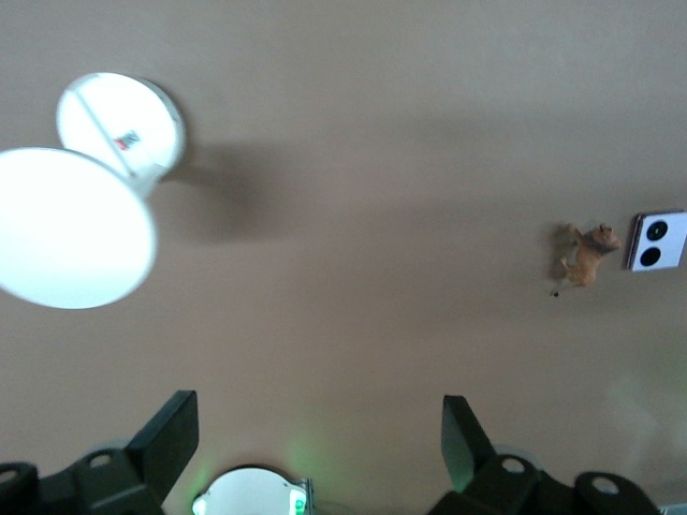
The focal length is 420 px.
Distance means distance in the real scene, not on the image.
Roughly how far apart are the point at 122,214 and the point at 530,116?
0.470 meters

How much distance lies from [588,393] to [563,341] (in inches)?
5.16

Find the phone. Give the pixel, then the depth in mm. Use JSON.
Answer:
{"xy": [660, 240], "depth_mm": 589}

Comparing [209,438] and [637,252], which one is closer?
[637,252]

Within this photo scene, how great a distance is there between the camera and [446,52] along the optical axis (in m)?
0.475

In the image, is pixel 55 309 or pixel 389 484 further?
pixel 389 484

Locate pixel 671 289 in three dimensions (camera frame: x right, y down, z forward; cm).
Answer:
(50.4, 4.2, 64.0)

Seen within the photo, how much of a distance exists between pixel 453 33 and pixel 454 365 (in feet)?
1.511

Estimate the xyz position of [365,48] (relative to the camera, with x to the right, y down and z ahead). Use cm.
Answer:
(2.1, -23.9, 46.4)

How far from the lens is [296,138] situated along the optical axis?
49.4cm

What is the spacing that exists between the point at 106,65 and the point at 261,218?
0.232 m

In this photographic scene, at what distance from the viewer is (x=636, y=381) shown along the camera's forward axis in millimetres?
708

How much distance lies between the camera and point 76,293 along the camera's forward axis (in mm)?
299

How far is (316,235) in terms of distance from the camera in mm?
543

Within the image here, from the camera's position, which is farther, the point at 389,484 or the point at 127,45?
the point at 389,484

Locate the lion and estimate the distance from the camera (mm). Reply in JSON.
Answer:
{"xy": [587, 251], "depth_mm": 553}

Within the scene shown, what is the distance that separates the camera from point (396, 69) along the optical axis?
0.476 m

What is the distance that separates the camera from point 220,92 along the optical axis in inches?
18.33

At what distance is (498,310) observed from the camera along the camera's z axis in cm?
61.9
